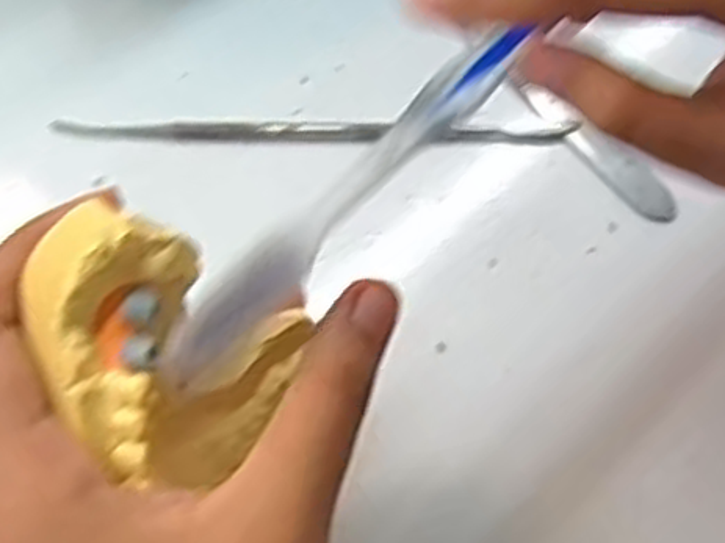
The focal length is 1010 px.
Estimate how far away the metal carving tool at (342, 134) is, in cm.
33.7
